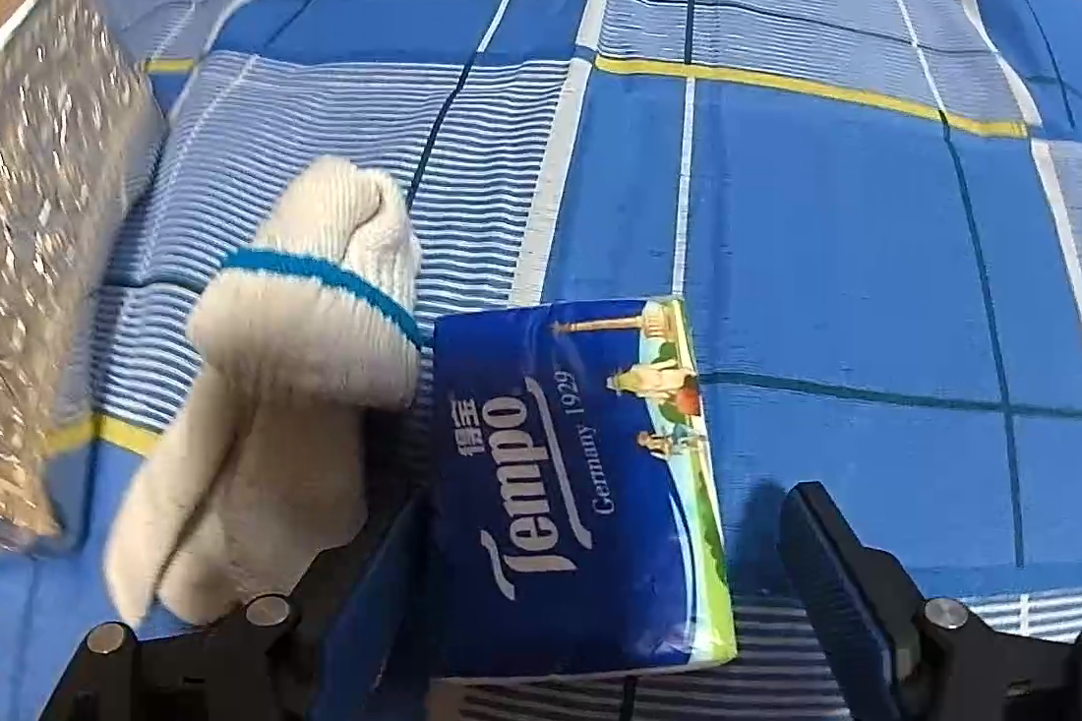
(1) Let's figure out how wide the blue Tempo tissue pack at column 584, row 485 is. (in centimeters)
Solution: I'd put it at 5.0 cm.
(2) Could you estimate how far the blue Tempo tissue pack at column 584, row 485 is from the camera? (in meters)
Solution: Its depth is about 0.101 m.
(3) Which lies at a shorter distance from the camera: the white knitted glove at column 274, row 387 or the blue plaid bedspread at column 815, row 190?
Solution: Pretty sure it's the white knitted glove.
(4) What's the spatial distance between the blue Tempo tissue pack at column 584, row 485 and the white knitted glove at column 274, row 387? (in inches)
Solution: I get 2.4 in.
